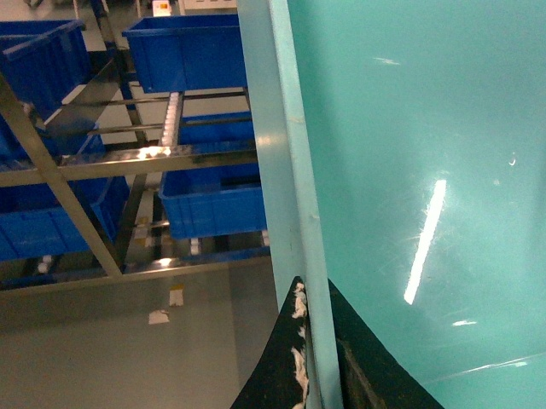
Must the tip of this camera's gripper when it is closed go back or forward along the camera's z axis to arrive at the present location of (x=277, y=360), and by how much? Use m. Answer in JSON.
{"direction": "back", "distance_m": 0.034}

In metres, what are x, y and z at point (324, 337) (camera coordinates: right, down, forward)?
(0.009, 0.027, 0.074)

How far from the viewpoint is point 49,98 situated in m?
0.858

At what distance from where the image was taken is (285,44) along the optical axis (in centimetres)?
7.1

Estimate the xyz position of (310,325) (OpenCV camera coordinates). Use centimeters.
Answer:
(0.6, 2.5, 7.6)

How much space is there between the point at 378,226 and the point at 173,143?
67.0cm

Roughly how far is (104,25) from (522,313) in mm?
1367

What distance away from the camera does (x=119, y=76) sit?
1.211 metres

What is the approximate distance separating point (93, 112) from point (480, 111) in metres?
0.992

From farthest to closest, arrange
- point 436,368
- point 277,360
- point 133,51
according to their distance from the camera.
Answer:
1. point 133,51
2. point 436,368
3. point 277,360

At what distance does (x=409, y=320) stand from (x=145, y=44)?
1.015m

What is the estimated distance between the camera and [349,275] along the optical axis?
0.564 ft

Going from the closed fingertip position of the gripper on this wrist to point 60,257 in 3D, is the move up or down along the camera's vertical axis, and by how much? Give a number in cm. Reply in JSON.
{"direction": "down", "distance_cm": 11.7}

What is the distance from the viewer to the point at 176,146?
2.457ft

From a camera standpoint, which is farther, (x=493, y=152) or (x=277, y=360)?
(x=493, y=152)

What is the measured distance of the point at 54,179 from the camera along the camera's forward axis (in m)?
0.701

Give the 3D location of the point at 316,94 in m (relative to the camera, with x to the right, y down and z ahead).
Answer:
(0.018, -0.061, 0.176)

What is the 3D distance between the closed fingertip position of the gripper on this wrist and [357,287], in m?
0.079

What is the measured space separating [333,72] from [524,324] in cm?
16.8

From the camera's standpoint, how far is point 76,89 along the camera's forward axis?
1.072 metres

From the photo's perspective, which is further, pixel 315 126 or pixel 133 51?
pixel 133 51

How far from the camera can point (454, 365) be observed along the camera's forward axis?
0.174 meters

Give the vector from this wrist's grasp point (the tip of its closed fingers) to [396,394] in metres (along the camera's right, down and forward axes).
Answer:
(0.012, 0.010, -0.039)

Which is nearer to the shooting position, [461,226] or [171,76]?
[461,226]

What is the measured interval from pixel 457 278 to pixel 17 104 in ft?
2.308

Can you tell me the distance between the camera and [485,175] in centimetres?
19.2

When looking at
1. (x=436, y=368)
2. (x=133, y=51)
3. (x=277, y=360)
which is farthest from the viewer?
(x=133, y=51)
